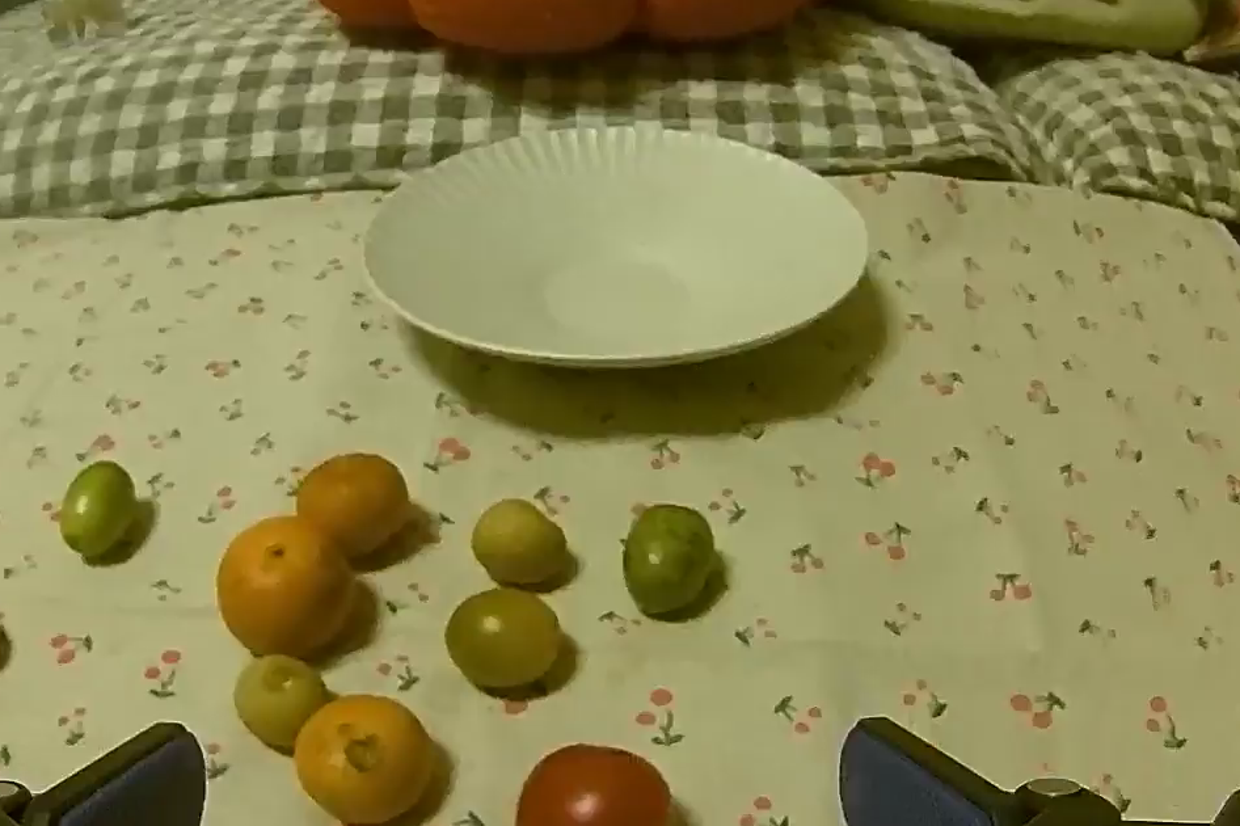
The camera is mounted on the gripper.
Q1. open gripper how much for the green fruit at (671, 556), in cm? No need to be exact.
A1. Roughly 3 cm

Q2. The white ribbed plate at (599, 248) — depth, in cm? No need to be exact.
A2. Roughly 45 cm

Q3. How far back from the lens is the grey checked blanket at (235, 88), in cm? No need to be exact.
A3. Roughly 53 cm

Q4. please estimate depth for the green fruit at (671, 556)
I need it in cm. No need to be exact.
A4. Roughly 28 cm

